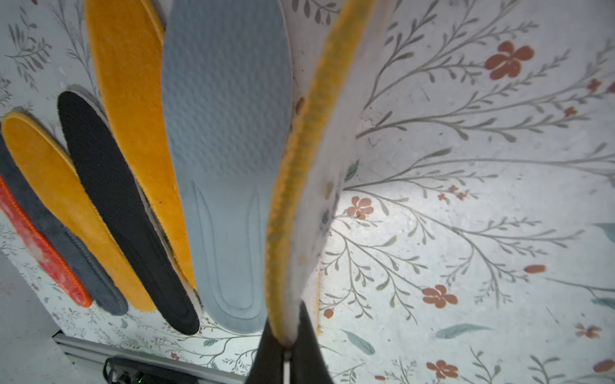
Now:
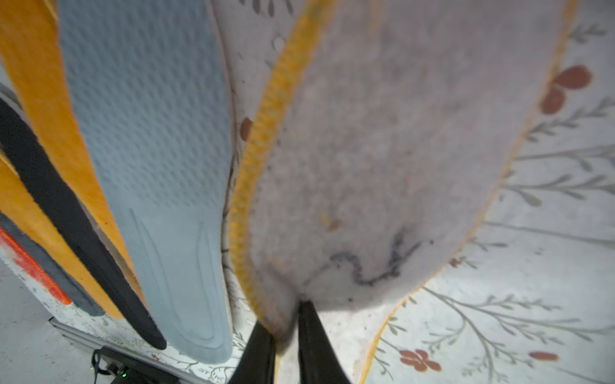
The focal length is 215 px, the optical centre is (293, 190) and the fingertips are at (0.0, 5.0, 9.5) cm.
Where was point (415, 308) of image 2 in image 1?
[433, 243]
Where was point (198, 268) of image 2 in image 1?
[248, 234]
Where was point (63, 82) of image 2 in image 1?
[154, 77]
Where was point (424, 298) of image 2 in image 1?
[441, 232]
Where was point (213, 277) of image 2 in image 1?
[259, 241]
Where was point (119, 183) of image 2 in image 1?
[188, 158]
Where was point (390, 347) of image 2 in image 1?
[414, 288]
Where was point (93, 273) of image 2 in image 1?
[130, 260]
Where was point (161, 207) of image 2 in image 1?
[223, 177]
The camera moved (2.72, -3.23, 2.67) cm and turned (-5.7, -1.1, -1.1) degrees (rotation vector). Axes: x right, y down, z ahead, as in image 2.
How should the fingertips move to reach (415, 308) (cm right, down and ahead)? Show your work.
In image 1: (433, 243)
Lens distortion: small
Corrected for the turn = (433, 243) rotated by (5.7, 1.1, 1.1) degrees = (435, 224)
Disparity in y = 224 − 308 = -84 px
Pixels from centre = 224 − 190 = 34 px
Depth = (focal length × move down − pixels from centre × move ahead) / disparity = (215 × (-3.23) − 34 × 2.67) / (-84) = (-694.45 − 90.78) / (-84) = -785.23 / (-84) = 9.3 cm
Right of the camera ≈ 5.3 cm
Down from the camera ≈ 4.8 cm
From the fingertips = (right, down, depth) − fingertips = (5.3, 4.8, 9.3) − (0.0, 5.0, 9.5) = (5.3, -0.2, -0.2) cm
Is that point where the fingertips would close? no
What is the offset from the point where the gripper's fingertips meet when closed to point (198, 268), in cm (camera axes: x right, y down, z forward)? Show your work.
In image 1: (248, 234)
Lens distortion: small
Corrected for the turn = (248, 234) rotated by (5.7, 1.1, 1.1) degrees = (252, 211)
Disparity in y = 211 − 268 = -57 px
Pixels from centre = 211 − 190 = 21 px
Depth = (focal length × move down − pixels from centre × move ahead) / disparity = (215 × (-3.23) − 21 × 2.67) / (-57) = (-694.45 − 56.07) / (-57) = -750.52 / (-57) = 13.2 cm
Right of the camera ≈ -5.8 cm
Down from the camera ≈ 4.5 cm
From the fingertips = (right, down, depth) − fingertips = (-5.8, 4.5, 13.2) − (0.0, 5.0, 9.5) = (-5.8, -0.5, 3.7) cm
Is that point where the fingertips would close? no
